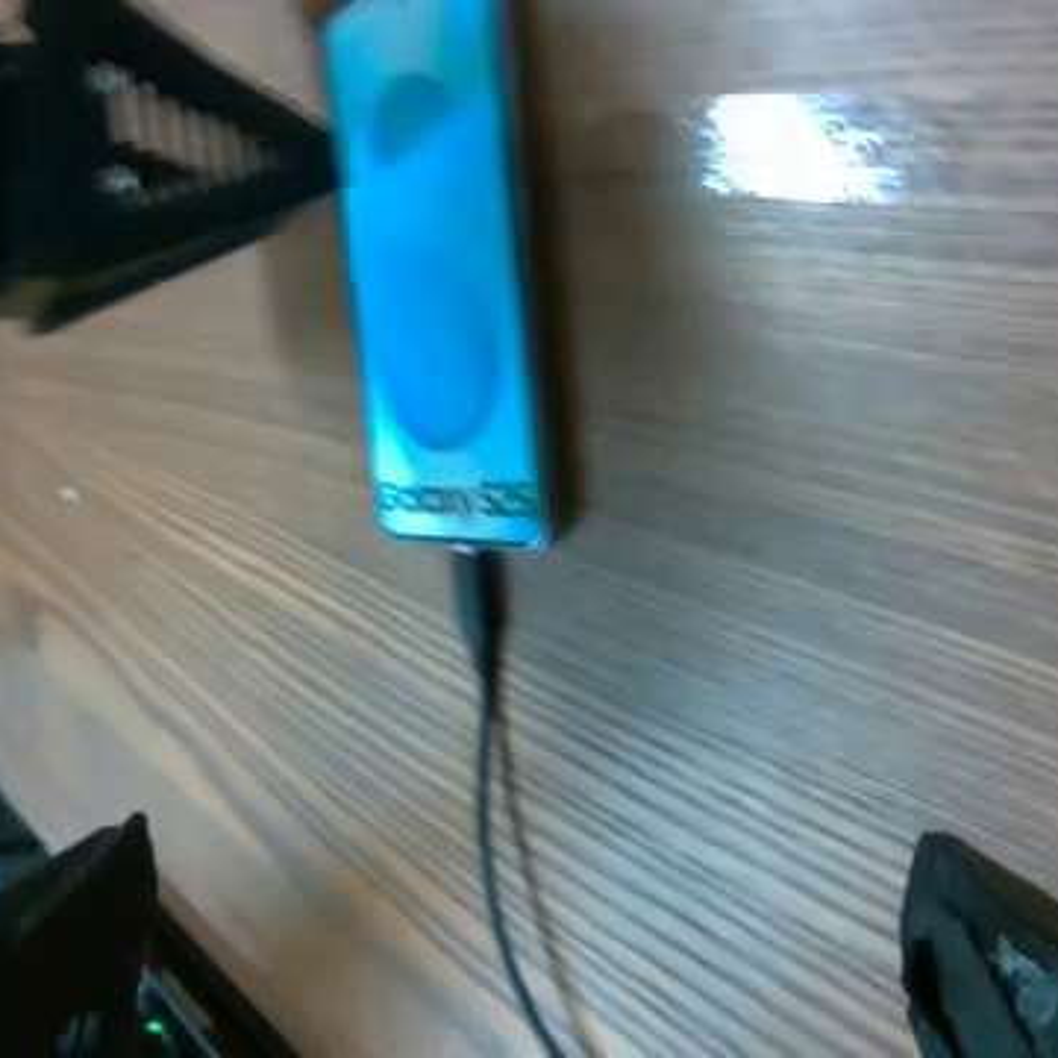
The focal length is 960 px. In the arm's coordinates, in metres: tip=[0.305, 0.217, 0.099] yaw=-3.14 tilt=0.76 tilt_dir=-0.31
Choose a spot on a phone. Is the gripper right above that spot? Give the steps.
Phone: pixel (424, 113)
Spot straight below the gripper: (940, 620)
Gap right in the image ≈ -0.130 m
Gap up in the image ≈ 0.103 m
Image right, in the arm's axes = (cos(yaw), sin(yaw)) = (cos(-3.14), sin(-3.14)) = (-1.000, -0.002)
Image up, in the arm's axes = (-sin(yaw), cos(yaw)) = (0.002, -1.000)
Move = gap right × image right + gap up × image up = -0.130 × (-1.000, -0.002) + 0.103 × (0.002, -1.000) = (0.130, -0.103) m
Target = tip + move = (0.305, 0.217) + (0.130, -0.103) = (0.435, 0.114) m
Length of the move = √(0.130² + (-0.103)²) = 0.166 m
Lined up (within 0.02 m)? 0.166 ≥ 0.02, so no
